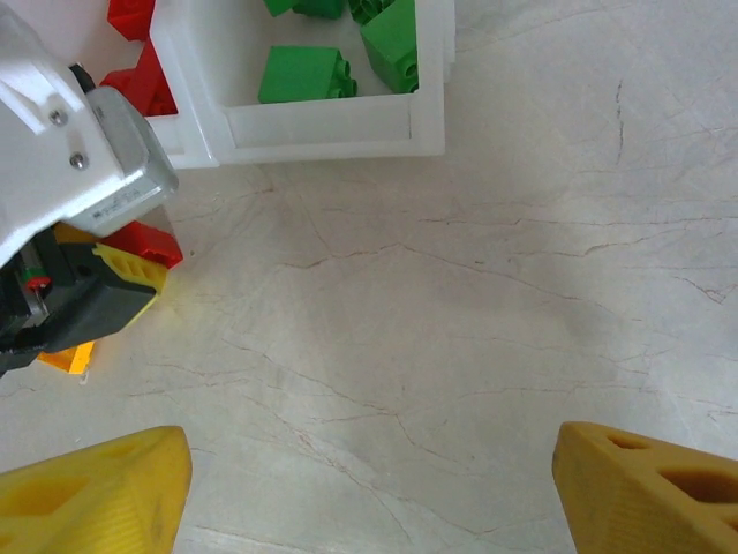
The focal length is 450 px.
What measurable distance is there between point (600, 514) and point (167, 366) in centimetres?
23.7

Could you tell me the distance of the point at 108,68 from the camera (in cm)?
30.4

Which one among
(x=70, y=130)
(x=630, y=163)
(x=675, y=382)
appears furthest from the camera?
(x=630, y=163)

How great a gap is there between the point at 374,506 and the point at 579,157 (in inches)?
7.75

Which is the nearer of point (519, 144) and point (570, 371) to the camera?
point (570, 371)

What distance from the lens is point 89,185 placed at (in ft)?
0.497

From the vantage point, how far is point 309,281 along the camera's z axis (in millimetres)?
246

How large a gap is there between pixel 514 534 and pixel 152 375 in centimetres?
20.6

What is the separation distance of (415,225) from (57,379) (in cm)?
23.6

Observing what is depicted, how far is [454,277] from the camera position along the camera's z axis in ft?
0.744

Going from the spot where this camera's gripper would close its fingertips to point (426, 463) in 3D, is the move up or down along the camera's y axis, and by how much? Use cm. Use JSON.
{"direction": "down", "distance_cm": 5.2}

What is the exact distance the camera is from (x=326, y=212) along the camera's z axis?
0.825 ft

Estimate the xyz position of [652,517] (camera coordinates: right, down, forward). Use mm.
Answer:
(41, 34, 63)

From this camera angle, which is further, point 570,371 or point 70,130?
point 570,371

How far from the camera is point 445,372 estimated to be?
219mm

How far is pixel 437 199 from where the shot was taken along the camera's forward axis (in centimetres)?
23.7

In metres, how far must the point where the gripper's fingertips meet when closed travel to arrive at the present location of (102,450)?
0.050

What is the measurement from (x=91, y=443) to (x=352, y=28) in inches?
11.29

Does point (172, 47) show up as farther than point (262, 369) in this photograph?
No

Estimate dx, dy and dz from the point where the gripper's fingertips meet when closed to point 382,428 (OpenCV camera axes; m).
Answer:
(0.008, 0.038, 0.128)

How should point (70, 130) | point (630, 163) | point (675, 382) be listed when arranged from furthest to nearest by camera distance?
point (630, 163), point (675, 382), point (70, 130)

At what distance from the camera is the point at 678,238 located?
0.204m

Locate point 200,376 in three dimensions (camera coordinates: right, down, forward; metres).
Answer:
(-0.091, 0.055, 0.252)

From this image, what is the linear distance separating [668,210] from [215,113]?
0.220 meters

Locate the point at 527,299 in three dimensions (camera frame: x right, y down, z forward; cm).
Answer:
(7.8, 1.0, 21.6)

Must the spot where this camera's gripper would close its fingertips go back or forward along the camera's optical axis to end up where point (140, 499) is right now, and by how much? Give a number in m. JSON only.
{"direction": "back", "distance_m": 0.018}

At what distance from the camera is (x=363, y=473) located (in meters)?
0.219
